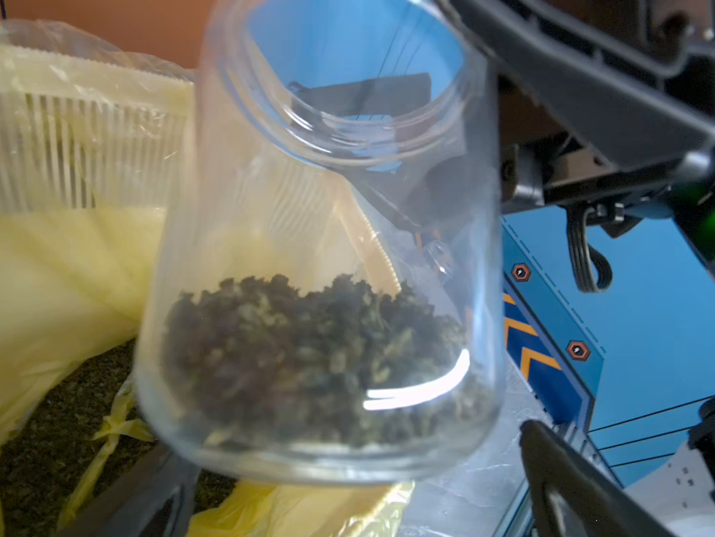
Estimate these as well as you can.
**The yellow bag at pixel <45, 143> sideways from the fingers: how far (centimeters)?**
Left by 17.2 centimeters.

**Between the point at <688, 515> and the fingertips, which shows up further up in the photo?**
The fingertips.

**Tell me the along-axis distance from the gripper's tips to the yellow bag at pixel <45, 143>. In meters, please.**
0.121 meters.

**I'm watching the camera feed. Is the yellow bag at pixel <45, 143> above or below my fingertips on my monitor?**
Above.

